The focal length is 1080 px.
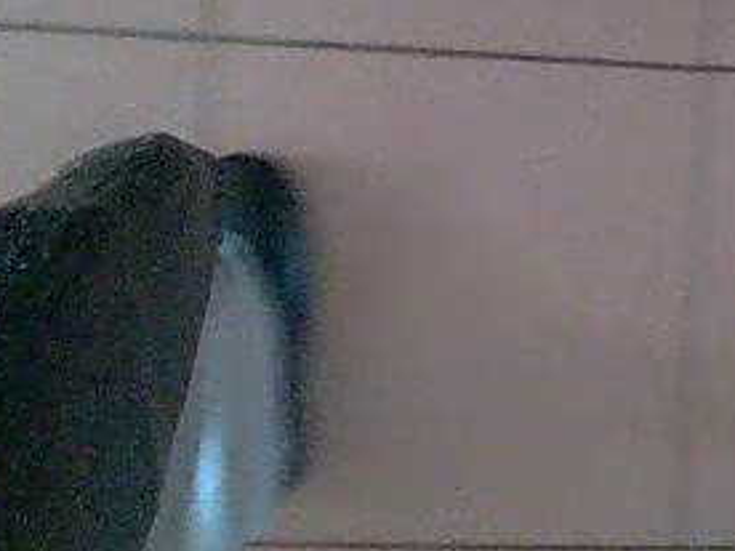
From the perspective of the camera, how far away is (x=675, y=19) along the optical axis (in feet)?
2.022

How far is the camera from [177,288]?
3.73 inches

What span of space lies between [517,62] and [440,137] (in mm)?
64

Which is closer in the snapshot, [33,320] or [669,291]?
[33,320]

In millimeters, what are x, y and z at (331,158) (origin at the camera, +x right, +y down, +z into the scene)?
(-21, -71, 641)

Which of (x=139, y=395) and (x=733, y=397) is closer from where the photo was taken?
(x=139, y=395)

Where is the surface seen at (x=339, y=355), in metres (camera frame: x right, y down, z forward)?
(-0.016, 0.045, 0.658)

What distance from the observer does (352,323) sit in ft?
2.150

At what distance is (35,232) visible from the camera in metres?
0.078

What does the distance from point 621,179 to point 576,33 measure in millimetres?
92

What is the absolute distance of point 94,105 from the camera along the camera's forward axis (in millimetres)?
645

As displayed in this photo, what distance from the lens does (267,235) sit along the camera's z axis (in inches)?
25.52

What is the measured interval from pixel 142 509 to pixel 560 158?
56.8 cm

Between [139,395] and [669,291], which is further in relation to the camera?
[669,291]

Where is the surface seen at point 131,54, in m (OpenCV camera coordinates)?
(-0.137, -0.131, 0.639)

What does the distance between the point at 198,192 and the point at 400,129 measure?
0.543m

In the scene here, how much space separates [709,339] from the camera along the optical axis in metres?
0.651

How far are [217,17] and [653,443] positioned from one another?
0.368 meters

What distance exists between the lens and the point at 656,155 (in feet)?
2.069

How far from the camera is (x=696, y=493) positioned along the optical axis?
26.49 inches
